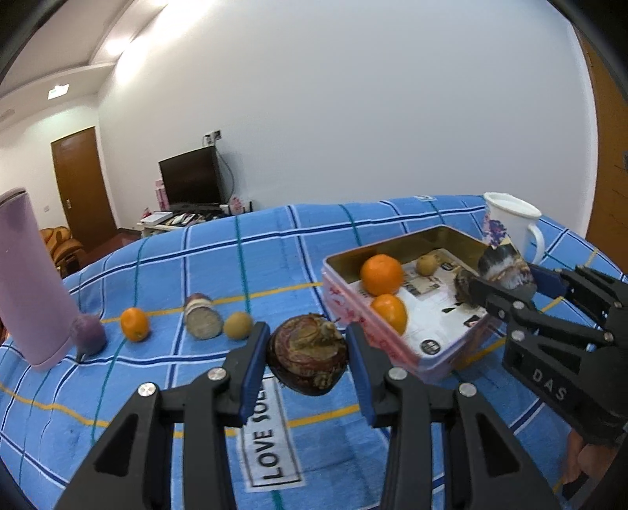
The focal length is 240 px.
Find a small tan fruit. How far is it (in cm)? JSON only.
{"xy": [238, 326], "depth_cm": 20.9}
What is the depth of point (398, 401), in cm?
6.8
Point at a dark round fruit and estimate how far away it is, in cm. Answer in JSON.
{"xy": [306, 355], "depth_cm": 10.0}
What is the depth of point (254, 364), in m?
0.087
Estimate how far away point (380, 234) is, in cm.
32.3
